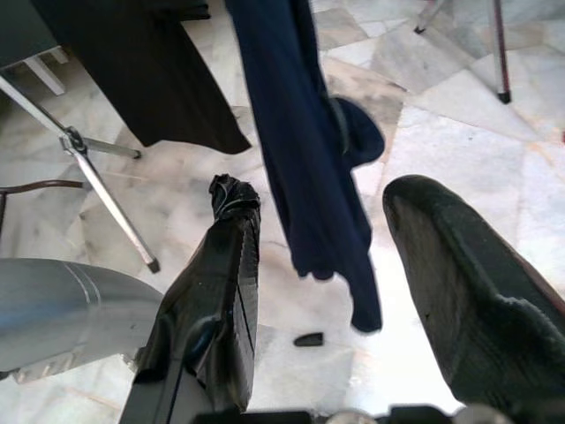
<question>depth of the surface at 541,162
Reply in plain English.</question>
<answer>It's about 0.87 meters away.</answer>
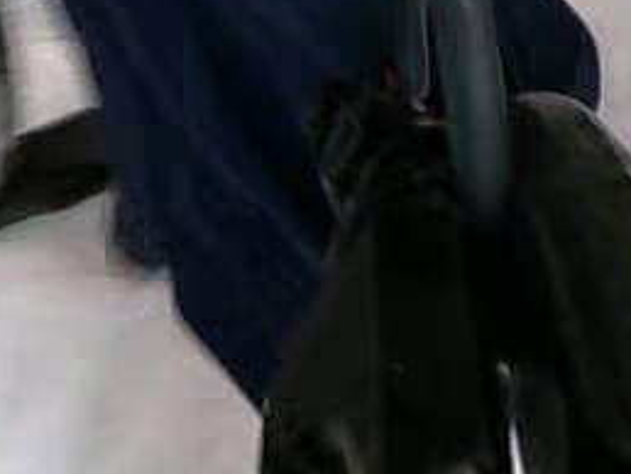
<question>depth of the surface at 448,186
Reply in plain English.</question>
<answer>It's about 0.08 meters away.</answer>
